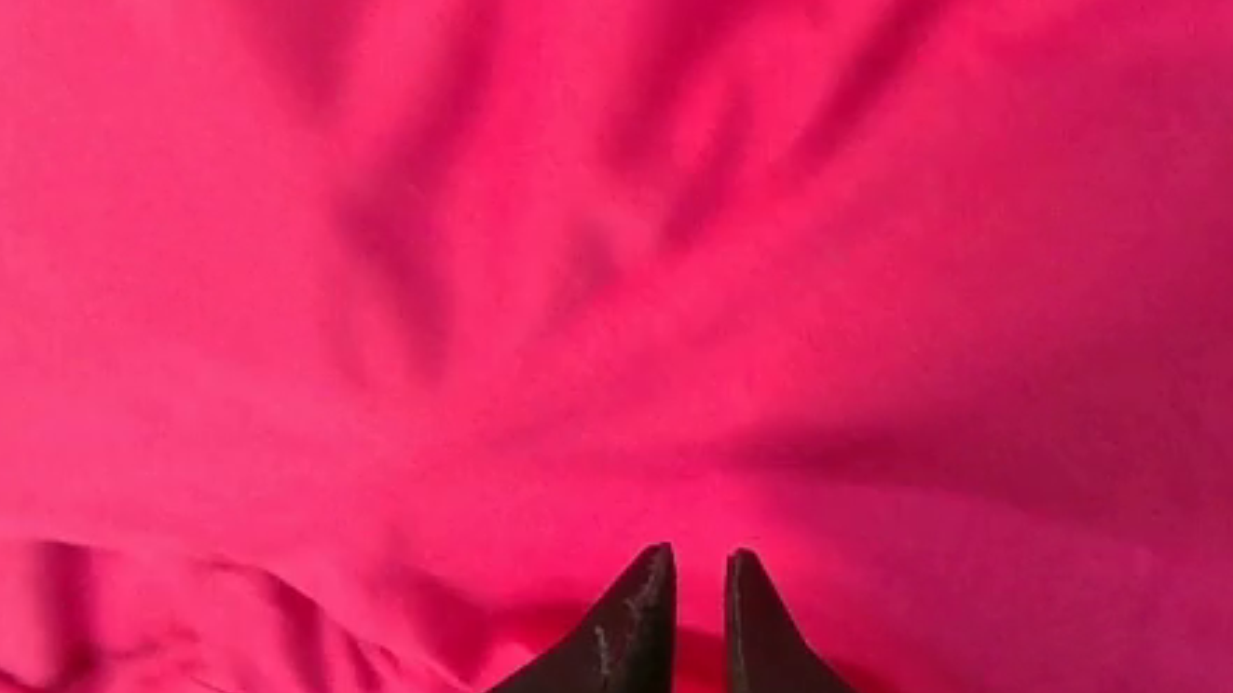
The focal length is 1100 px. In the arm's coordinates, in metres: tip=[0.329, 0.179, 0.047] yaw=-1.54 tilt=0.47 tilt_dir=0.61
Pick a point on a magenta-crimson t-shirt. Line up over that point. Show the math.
Magenta-crimson t-shirt: pixel (1035, 202)
Spot straight below the gripper: (737, 504)
Offset right in the image ≈ 0.039 m
Offset up in the image ≈ 0.050 m
Image right, in the arm's axes = (cos(yaw), sin(yaw)) = (cos(-1.54), sin(-1.54)) = (0.031, -1.000)
Image up, in the arm's axes = (-sin(yaw), cos(yaw)) = (1.000, 0.031)
Move = offset right × image right + offset up × image up = 0.039 × (0.031, -1.000) + 0.050 × (1.000, 0.031) = (0.051, -0.037) m
New position = tip + move = (0.329, 0.179) + (0.051, -0.037) = (0.380, 0.142) m
Distance to move = √(0.051² + (-0.037)²) = 0.063 m
Already lined up (within 0.02 m)? 0.063 ≥ 0.02, so no
